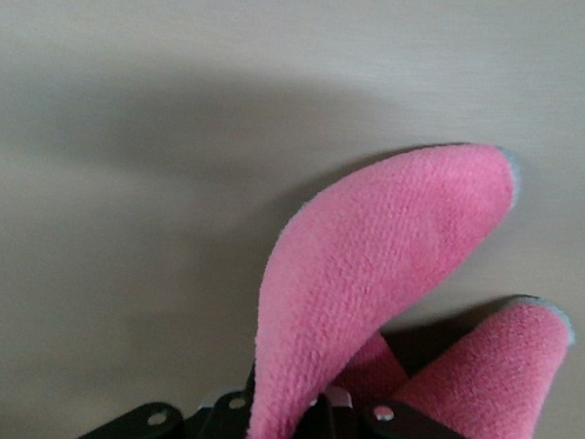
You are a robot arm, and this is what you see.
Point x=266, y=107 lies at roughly 153mm from the camera.
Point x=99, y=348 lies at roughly 177mm from the camera.
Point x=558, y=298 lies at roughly 164mm from the camera.
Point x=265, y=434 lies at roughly 107mm from the camera.
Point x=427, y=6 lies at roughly 142mm from the camera.
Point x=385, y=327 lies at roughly 171mm from the camera.
